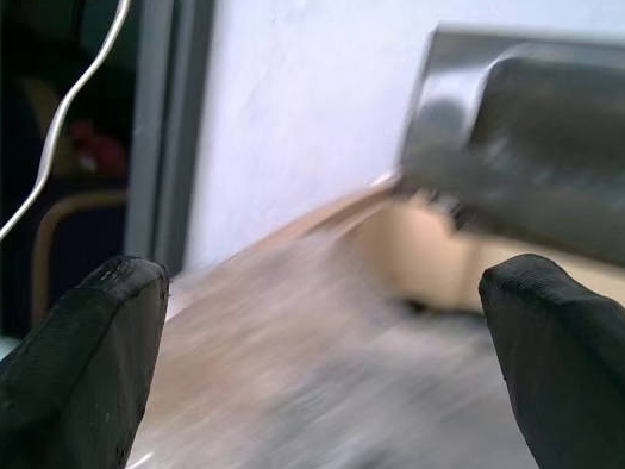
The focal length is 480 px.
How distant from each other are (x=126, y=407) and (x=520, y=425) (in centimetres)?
6.9

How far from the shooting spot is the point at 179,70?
24.35 inches

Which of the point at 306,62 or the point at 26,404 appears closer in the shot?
the point at 26,404

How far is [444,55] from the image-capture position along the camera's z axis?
41.0 centimetres

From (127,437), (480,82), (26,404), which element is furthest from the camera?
(480,82)

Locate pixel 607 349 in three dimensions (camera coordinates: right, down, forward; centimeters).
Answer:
(4.0, 1.6, 6.6)

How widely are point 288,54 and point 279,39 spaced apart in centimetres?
2.2

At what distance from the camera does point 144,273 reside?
8.8cm

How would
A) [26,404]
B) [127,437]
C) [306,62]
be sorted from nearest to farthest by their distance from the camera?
[26,404] < [127,437] < [306,62]

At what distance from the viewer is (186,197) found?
0.696m

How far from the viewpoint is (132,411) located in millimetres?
80

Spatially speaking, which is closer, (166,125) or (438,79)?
(438,79)

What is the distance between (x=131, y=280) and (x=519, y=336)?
69 mm

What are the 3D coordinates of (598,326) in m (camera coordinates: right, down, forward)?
(0.040, 0.013, 0.069)

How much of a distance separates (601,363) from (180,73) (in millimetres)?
633

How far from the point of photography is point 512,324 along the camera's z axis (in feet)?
0.299

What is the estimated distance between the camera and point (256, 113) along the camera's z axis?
63.9 centimetres

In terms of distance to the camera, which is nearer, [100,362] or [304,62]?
[100,362]

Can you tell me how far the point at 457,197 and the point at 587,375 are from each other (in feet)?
1.141

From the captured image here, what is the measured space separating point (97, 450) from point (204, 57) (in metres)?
0.636

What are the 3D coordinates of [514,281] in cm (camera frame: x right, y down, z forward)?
(3.7, 0.9, 9.1)

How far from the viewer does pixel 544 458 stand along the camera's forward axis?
8.0 cm

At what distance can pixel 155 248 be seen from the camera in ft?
2.297
